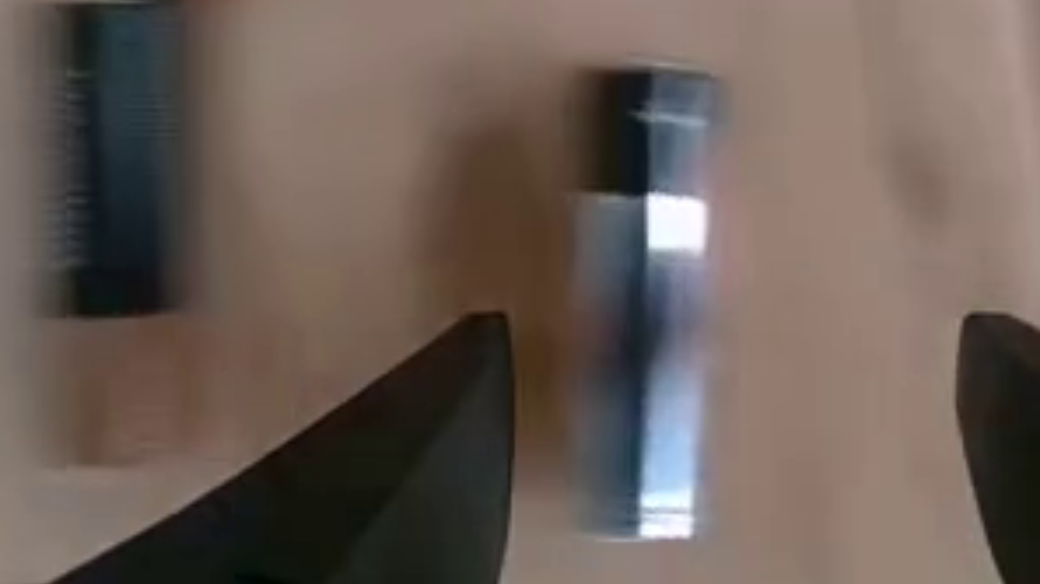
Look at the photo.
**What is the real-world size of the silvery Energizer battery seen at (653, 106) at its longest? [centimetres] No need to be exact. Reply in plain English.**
Around 5cm, longest side.

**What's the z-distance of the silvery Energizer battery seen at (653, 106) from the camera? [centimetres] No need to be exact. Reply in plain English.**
Somewhere near 12cm.

